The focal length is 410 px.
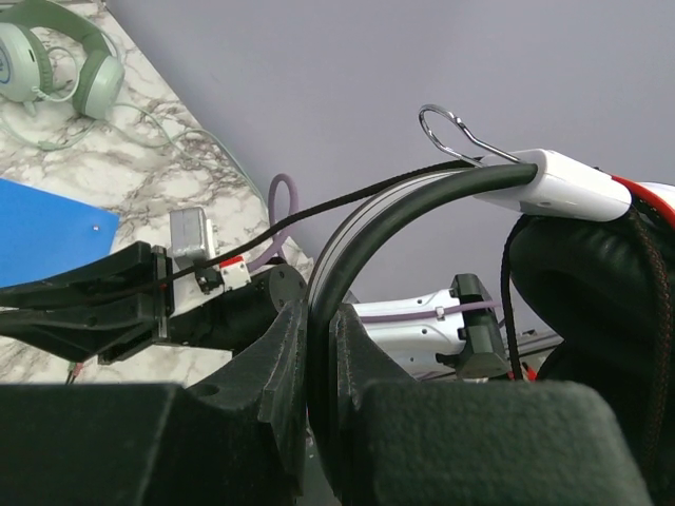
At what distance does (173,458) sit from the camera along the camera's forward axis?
0.100ft

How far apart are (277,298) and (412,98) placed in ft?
1.589

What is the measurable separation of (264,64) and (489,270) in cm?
57.7

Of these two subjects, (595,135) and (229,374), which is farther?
(595,135)

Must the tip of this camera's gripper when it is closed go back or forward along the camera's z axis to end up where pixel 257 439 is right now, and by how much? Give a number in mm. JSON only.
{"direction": "back", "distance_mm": 100}

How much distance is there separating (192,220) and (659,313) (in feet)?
0.883

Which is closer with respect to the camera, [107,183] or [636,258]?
[636,258]

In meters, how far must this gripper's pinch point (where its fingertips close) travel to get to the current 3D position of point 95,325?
0.233

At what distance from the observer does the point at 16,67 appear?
1.784ft

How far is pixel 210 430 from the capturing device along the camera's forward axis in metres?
0.037

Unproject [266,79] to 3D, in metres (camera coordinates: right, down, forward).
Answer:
(-0.142, -0.338, 0.779)

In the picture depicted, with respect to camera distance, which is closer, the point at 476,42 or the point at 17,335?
the point at 17,335

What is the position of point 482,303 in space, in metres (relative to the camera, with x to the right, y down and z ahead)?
(0.155, 0.049, 0.452)

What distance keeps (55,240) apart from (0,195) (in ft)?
0.281

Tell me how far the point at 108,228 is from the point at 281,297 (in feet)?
1.286

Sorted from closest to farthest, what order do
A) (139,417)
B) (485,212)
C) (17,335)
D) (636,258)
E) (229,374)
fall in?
(139,417), (229,374), (636,258), (17,335), (485,212)

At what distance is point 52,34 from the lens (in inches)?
26.77

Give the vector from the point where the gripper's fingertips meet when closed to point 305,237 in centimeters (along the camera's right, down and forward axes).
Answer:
(-7.2, -6.4, 76.7)

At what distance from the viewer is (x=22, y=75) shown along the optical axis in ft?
1.805

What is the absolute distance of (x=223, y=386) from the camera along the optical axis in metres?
0.073

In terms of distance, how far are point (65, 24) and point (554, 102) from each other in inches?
31.38

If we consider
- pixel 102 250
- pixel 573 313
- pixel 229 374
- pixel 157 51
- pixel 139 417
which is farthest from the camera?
pixel 157 51

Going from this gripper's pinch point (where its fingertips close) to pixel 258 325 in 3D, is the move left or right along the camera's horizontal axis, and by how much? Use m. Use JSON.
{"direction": "left", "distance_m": 0.064}

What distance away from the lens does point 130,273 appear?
31.5 centimetres

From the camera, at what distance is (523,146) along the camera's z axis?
655 millimetres

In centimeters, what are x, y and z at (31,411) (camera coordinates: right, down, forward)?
(-2.4, 1.2, 3.2)

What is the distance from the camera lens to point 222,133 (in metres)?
0.880
